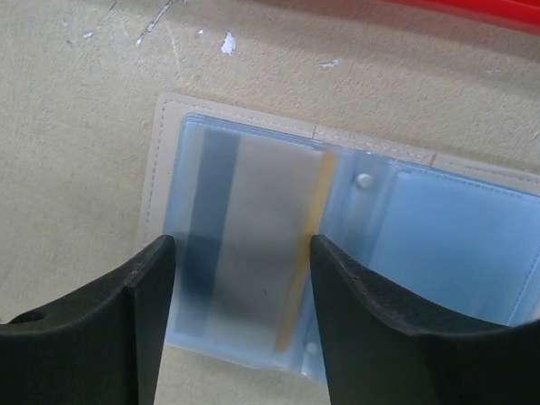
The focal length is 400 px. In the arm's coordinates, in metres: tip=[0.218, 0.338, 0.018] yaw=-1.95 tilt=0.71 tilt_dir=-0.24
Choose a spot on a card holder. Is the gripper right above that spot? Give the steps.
Card holder: pixel (465, 237)
Where the gripper would land: (245, 237)
Offset right in the image ≈ 0.082 m
Offset up in the image ≈ 0.002 m
Image right, in the arm's axes = (cos(yaw), sin(yaw)) = (cos(-1.95), sin(-1.95)) = (-0.370, -0.929)
Image up, in the arm's axes = (-sin(yaw), cos(yaw)) = (0.929, -0.370)
Move = offset right * image right + offset up * image up = 0.082 * (-0.370, -0.929) + 0.002 * (0.929, -0.370) = (-0.028, -0.077) m
Goal = tip + move = (0.218, 0.338) + (-0.028, -0.077) = (0.190, 0.261) m
Distance to move = sqrt((-0.028)^2 + (-0.077)^2) = 0.082 m
Lined up (within 0.02 m)? 0.082 >= 0.02, so no
